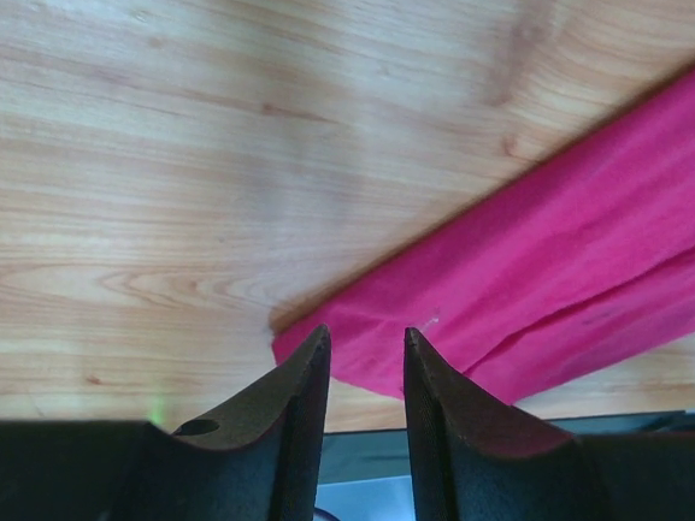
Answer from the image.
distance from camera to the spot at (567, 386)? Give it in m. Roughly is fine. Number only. 0.35
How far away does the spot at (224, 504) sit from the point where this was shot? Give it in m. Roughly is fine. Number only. 0.05
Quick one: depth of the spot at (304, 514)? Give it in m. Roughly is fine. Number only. 0.09
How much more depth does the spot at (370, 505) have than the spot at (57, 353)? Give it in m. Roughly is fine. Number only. 0.36
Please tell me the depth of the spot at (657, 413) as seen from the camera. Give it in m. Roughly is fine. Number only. 0.48
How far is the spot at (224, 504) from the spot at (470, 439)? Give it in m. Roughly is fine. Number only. 0.03
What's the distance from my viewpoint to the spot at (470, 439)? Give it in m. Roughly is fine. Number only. 0.07
